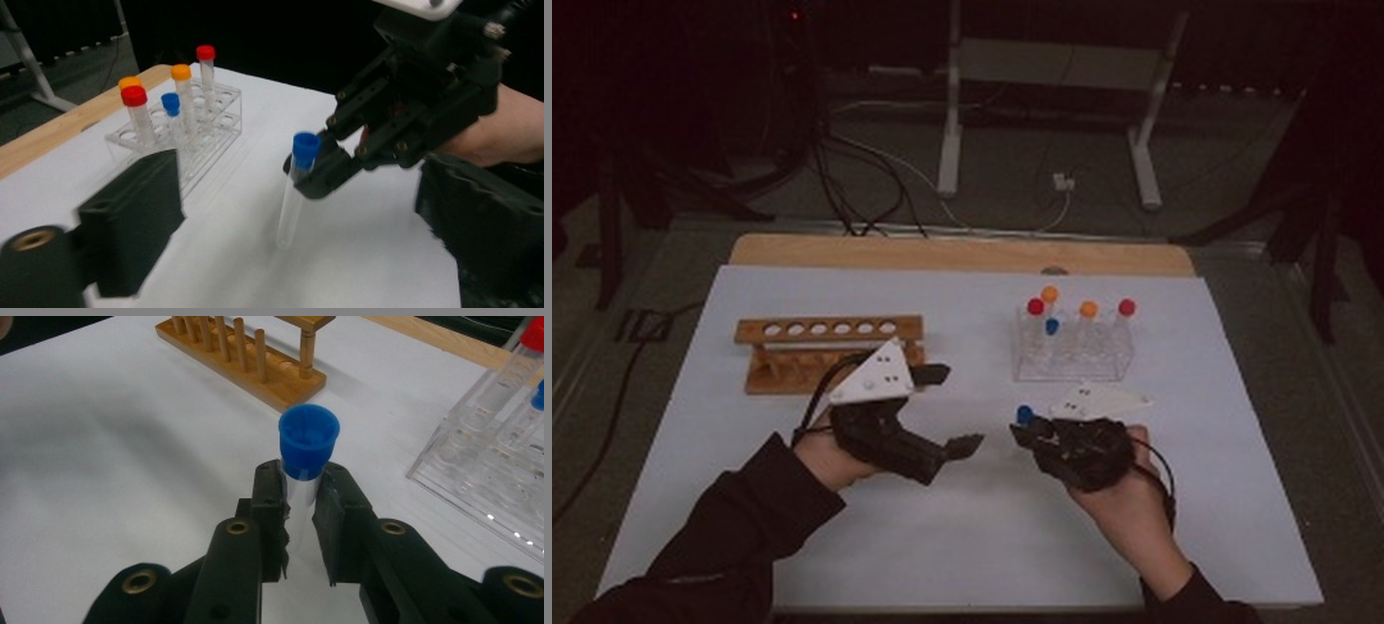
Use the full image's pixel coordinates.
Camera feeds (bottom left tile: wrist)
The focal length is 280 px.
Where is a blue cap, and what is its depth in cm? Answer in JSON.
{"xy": [310, 442], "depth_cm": 7.4}
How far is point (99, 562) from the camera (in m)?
0.205
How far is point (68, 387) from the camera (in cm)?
32.8
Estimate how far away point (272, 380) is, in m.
0.303
